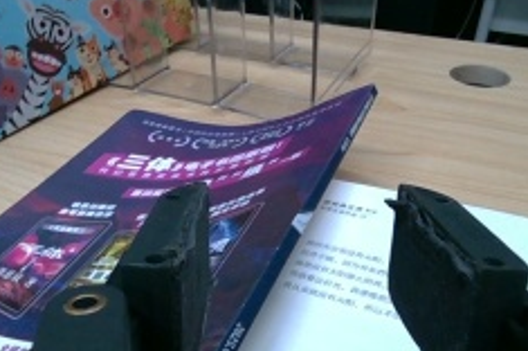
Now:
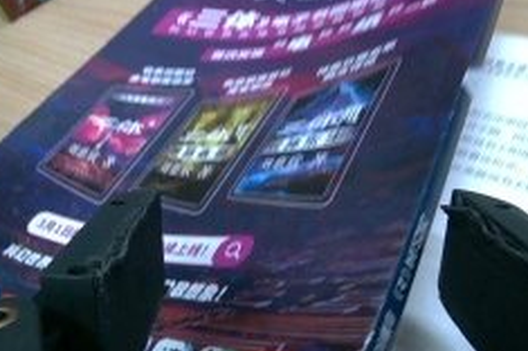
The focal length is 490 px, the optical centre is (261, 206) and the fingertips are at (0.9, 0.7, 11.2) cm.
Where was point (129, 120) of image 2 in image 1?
[53, 247]
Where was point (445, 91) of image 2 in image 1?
[280, 229]
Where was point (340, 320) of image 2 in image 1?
out of view
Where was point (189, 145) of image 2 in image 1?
[100, 269]
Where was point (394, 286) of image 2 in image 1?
out of view
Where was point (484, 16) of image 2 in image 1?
[321, 173]
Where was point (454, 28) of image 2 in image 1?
[302, 181]
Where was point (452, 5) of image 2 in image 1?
[306, 162]
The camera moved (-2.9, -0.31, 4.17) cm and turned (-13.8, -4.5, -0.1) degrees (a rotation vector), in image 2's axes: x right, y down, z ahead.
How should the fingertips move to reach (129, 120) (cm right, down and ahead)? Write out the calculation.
Same point in image 1: (53, 247)
Lens distortion: small
Without the rotation = (53, 247) rotated by (13.8, 4.5, 0.1) degrees = (96, 128)
Shift in x = 96 - 129 = -33 px
Pixels from centre = 96 - 261 = -165 px
Depth = (focal length * move right - pixels from centre * move ahead) / shift = (490 * (-2.9) - (-165) * 4.17) / (-33) = (-1421 - (-688.05)) / (-33) = -732.95 / (-33) = 22.2 cm
Right of the camera = (x - centre x) * depth / focal length = (129 - 261) * 22.2 / 490 = -6.0 cm
Down from the camera = (y - centre y) * depth / focal length = (120 - 206) * 22.2 / 490 = -3.9 cm
From the fingertips = (right, down, depth) - fingertips = (-6.0, -3.9, 22.2) - (0.9, 0.7, 11.2) = (-6.9, -4.6, 11.0) cm
If I closed now, would that point be between the fingertips? no
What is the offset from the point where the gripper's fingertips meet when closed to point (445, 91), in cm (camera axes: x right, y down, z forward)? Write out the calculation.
Same point in image 1: (280, 229)
Lens distortion: small
Without the rotation = (280, 229) rotated by (13.8, 4.5, 0.1) degrees = (320, 110)
Shift in x = 320 - 445 = -125 px
Pixels from centre = 320 - 261 = 59 px
Depth = (focal length * move right - pixels from centre * move ahead) / shift = (490 * (-2.9) - 59 * 4.17) / (-125) = (-1421 - 246.03) / (-125) = -1667.03 / (-125) = 13.3 cm
Right of the camera = (x - centre x) * depth / focal length = (445 - 261) * 13.3 / 490 = 5.0 cm
Down from the camera = (y - centre y) * depth / focal length = (91 - 206) * 13.3 / 490 = -3.1 cm
From the fingertips = (right, down, depth) - fingertips = (5.0, -3.1, 13.3) - (0.9, 0.7, 11.2) = (4.1, -3.8, 2.1) cm
If I closed now, would that point be between the fingertips? no
